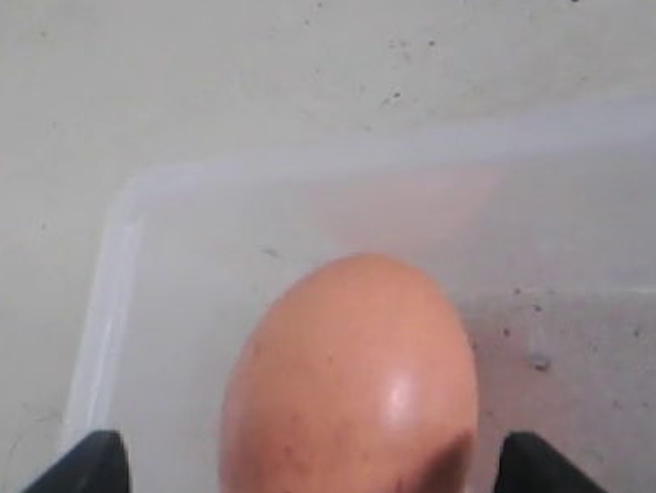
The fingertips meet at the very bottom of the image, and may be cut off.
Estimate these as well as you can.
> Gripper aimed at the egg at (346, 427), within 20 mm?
Yep
